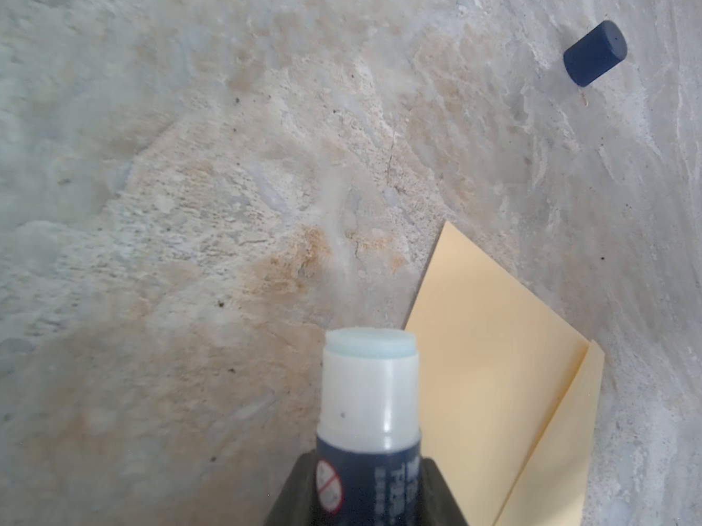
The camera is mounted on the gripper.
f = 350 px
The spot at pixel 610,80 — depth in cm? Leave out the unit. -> 25.2
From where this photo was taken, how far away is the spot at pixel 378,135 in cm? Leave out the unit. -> 14.5
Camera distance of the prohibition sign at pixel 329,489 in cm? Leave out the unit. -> 7.6
